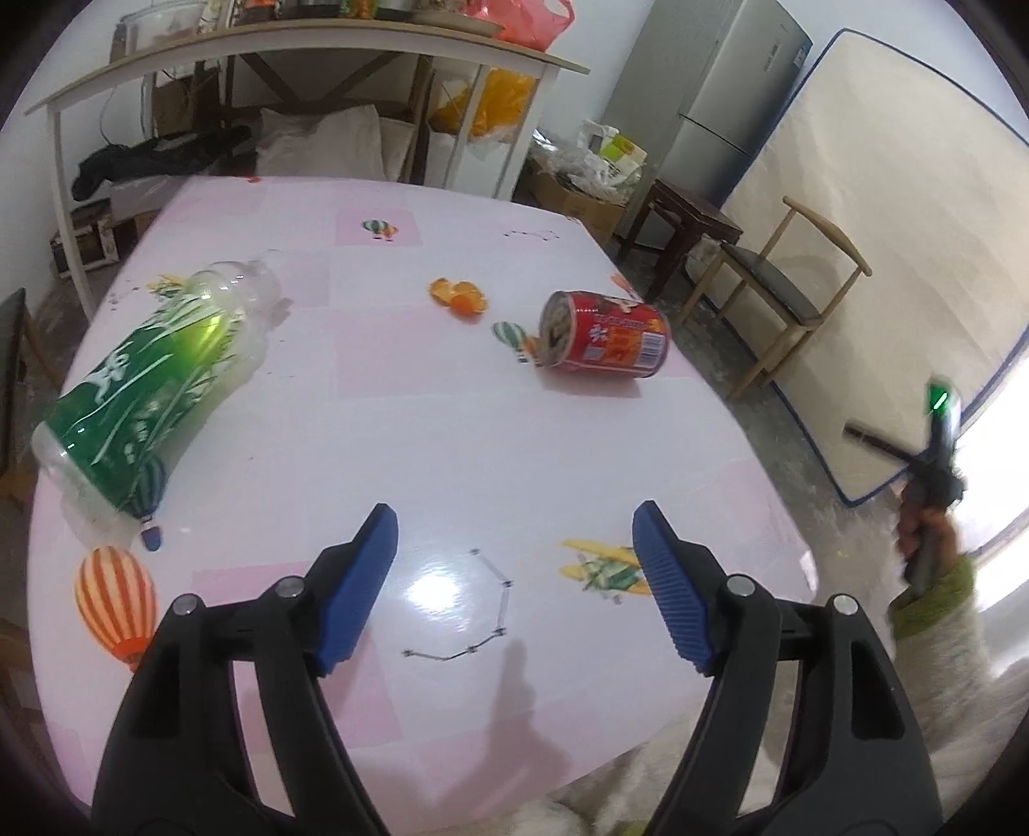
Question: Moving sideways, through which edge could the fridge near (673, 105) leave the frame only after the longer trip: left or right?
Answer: left

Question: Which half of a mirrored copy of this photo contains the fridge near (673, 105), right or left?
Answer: left

